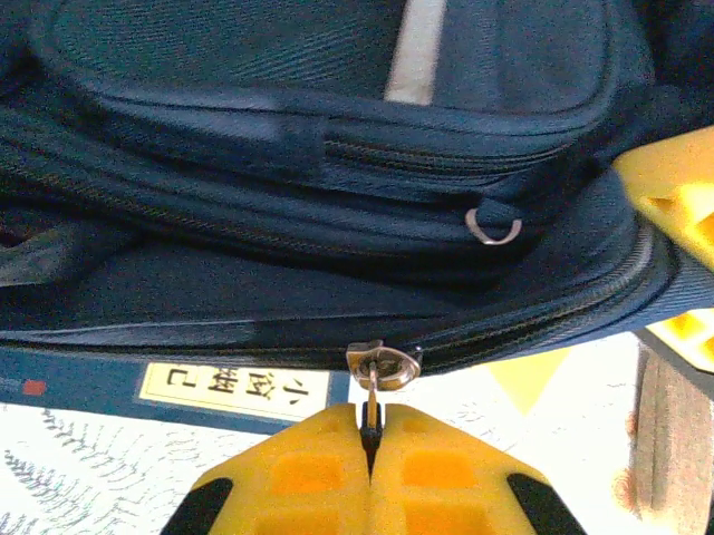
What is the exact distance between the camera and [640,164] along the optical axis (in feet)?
0.37

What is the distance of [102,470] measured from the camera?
196 millimetres

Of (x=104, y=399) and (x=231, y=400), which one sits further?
(x=231, y=400)

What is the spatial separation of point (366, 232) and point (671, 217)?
0.08 metres

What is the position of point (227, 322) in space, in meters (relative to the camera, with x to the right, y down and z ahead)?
(-0.026, 0.011, 0.086)

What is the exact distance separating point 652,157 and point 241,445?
21.3 centimetres

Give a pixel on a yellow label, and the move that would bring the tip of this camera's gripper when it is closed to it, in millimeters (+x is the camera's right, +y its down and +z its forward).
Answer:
(234, 390), offset (-65, 27, 124)

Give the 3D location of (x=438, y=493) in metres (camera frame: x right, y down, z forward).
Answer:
(0.011, 0.032, 0.061)

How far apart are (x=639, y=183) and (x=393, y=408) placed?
8.4 centimetres

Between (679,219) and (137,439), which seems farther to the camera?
(137,439)

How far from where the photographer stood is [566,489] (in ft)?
1.07

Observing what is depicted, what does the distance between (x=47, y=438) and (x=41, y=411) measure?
1.2 cm

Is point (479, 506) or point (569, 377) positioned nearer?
point (479, 506)

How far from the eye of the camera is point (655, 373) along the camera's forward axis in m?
0.38

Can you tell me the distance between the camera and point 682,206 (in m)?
0.10

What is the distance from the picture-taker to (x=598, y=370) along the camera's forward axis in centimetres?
37.1

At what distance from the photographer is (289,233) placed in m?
0.09

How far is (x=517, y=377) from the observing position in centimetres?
30.7
